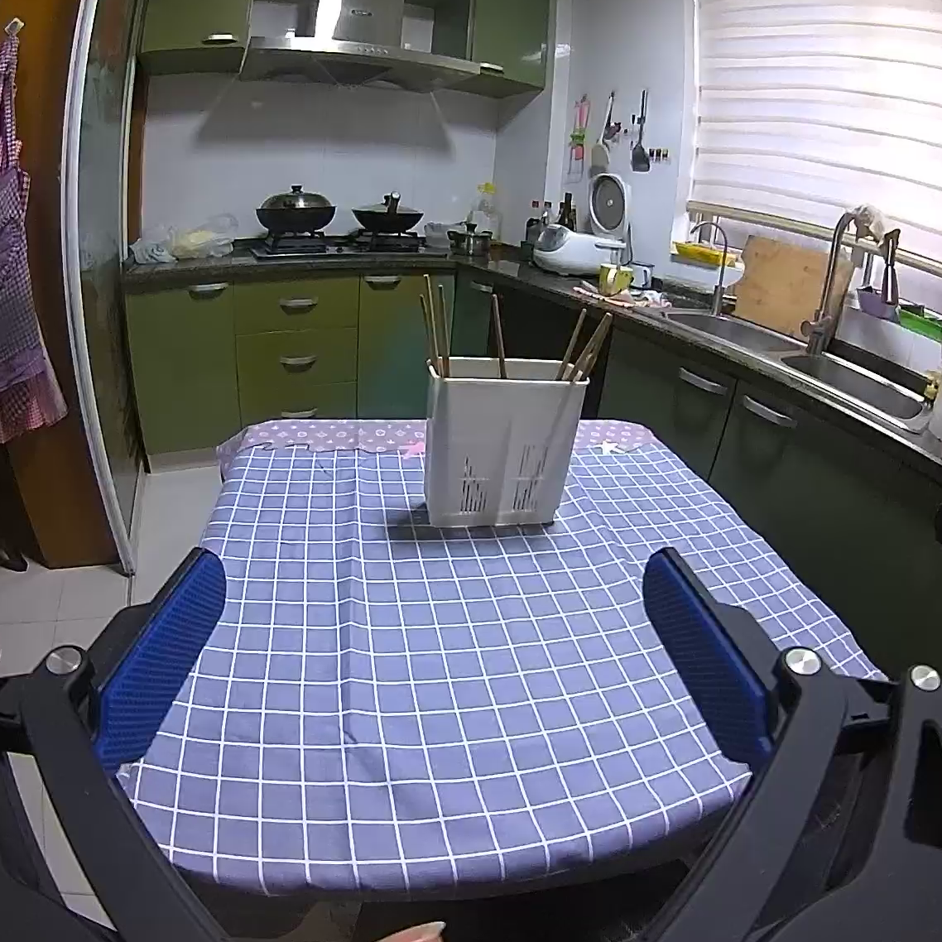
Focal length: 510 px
The camera is separated from the blue checked cloth by 349 millimeters.
The physical width of the white slotted utensil holder comes out to 142 millimeters.
Looking at the hanging purple apron and the white slotted utensil holder, the camera sits closer to the white slotted utensil holder.
